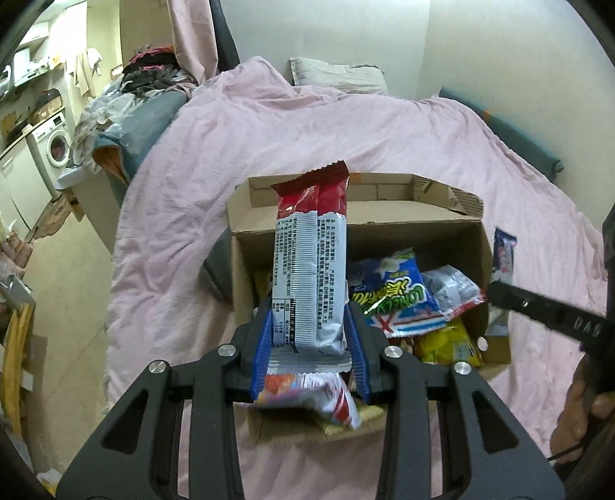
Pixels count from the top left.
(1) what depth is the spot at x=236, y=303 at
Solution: That's 17.5 centimeters.
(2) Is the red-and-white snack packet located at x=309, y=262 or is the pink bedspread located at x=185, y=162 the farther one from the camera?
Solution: The pink bedspread lies farther out.
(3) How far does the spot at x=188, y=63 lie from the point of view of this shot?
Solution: The spot at x=188, y=63 sits about 57.9 centimeters away.
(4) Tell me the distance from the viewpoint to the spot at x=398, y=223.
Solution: About 21.6 centimeters.
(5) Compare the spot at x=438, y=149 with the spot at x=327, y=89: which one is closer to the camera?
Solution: Should be the spot at x=438, y=149.
